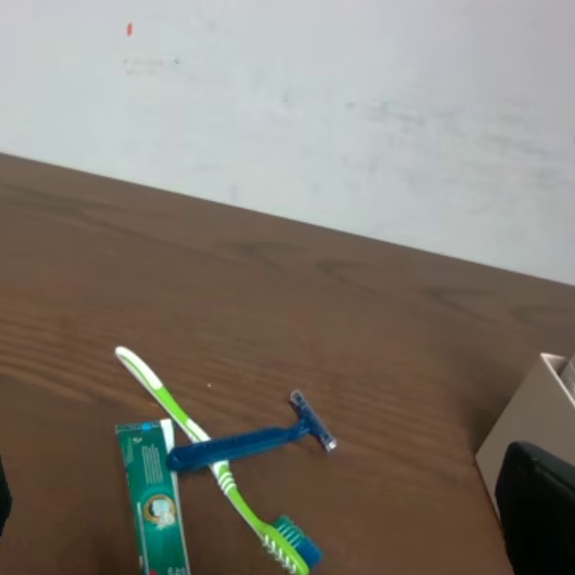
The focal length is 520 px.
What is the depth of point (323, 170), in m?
0.584
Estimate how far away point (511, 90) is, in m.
0.515
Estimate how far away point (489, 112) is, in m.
0.529
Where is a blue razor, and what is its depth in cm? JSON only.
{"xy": [195, 456], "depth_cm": 28.5}
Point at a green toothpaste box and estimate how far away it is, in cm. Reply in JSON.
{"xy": [146, 438], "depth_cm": 29.3}
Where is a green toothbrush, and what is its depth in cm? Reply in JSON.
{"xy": [280, 535], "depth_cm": 26.0}
